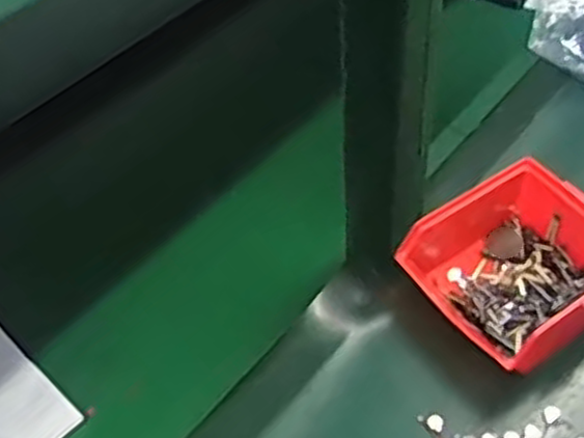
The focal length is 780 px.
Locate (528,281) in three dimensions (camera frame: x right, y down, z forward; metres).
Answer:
(0.173, 0.046, 0.556)

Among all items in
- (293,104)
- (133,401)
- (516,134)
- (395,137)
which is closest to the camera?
(395,137)

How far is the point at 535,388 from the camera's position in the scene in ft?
1.70

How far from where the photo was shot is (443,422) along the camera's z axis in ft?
1.64

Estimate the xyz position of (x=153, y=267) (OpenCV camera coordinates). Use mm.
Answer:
(-108, 38, 621)

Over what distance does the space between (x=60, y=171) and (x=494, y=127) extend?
0.48 metres

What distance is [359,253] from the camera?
57.8cm

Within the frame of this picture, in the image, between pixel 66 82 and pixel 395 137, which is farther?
pixel 66 82

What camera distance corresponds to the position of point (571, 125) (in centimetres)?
68.8

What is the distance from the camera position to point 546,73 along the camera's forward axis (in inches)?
28.24

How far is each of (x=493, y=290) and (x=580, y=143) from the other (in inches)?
7.68

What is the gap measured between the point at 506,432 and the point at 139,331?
0.873 feet

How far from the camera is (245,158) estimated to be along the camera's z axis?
0.89m

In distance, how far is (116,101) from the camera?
0.89 m

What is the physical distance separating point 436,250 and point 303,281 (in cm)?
10.8

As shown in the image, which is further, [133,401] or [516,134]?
[516,134]

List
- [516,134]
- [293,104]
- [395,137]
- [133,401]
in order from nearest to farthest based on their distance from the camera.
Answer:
[395,137] < [133,401] < [516,134] < [293,104]

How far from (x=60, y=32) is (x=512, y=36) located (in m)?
0.47

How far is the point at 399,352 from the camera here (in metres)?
0.54

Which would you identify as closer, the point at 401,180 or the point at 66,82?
the point at 401,180

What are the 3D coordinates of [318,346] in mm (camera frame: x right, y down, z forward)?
(19, 89, 546)

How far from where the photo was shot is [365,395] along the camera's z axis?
518 mm

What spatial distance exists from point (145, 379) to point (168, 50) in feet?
1.45
